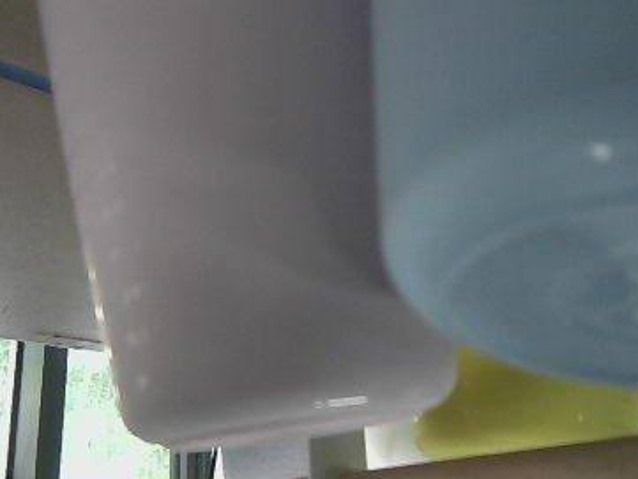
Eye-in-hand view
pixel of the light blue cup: (619, 108)
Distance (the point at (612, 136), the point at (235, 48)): 0.063m
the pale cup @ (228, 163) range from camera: 0.114m
